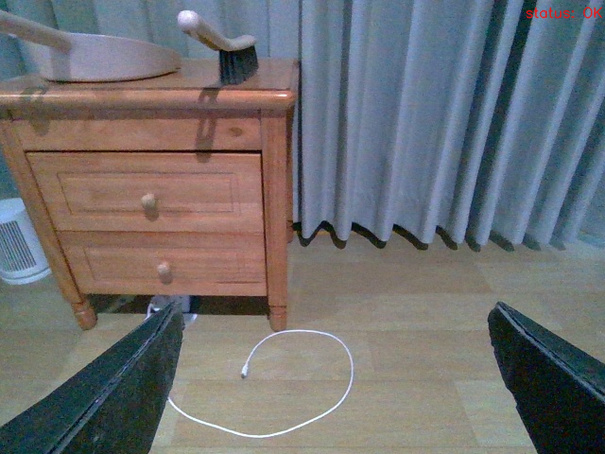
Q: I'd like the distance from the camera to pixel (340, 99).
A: Its depth is about 90.5 cm.
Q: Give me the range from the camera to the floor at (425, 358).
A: 78.8 cm, roughly.
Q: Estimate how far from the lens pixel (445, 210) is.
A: 105.4 cm from the camera.
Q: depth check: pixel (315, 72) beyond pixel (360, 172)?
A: no
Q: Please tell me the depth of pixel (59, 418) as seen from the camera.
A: That's 6.2 cm.
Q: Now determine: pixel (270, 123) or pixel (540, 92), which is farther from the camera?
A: Pixel (540, 92).
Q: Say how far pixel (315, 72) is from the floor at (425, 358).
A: 67.8 cm or so.
